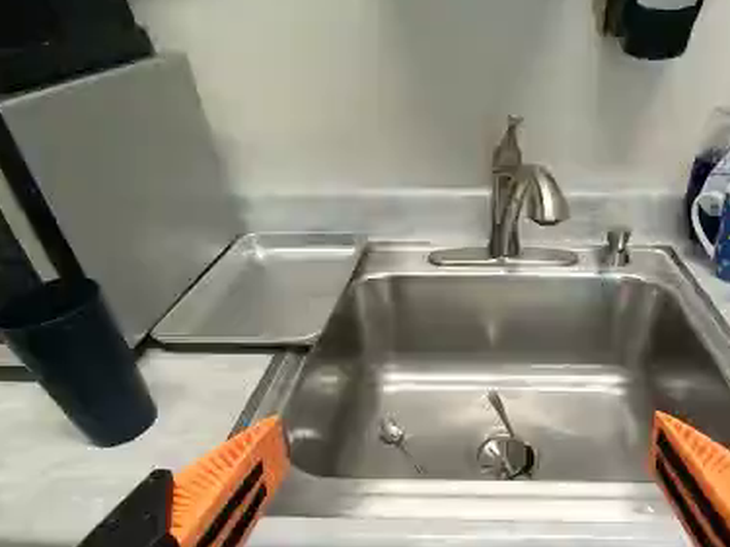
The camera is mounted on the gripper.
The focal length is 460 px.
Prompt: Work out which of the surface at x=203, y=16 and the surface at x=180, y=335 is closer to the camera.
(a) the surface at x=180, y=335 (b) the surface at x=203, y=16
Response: (a)

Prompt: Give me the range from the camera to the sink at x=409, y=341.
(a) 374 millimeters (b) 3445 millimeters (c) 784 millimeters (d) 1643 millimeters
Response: (c)

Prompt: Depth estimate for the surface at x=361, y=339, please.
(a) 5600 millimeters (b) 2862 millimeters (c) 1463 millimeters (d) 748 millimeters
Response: (d)

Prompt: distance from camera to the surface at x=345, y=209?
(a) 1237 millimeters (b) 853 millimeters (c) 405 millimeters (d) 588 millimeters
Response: (b)

